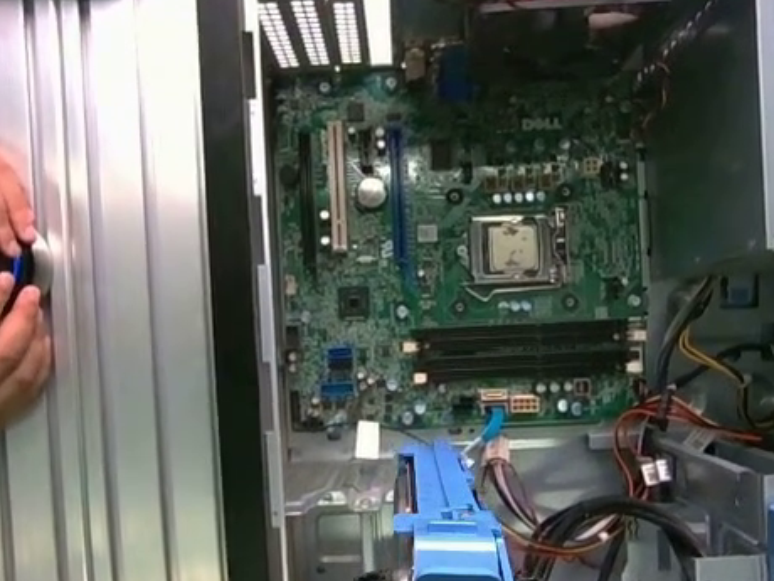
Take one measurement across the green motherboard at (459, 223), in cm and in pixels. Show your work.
Actual size ≈ 21.9 cm
Edges: (455, 104), (467, 423)
Size in pixels = √((467 − 455)² + (423 − 104)²) = 319 px
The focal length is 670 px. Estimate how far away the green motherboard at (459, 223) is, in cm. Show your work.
Distance = focal length × actual size ÷ size in pixels = 670 × 21.9 ÷ 319 = 46.0 cm
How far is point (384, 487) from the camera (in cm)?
35.4
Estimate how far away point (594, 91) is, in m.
0.451
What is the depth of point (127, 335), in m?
0.480
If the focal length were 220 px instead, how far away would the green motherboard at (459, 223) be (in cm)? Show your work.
Distance = focal length × actual size ÷ size in pixels = 220 × 21.9 ÷ 319 = 15.1 cm
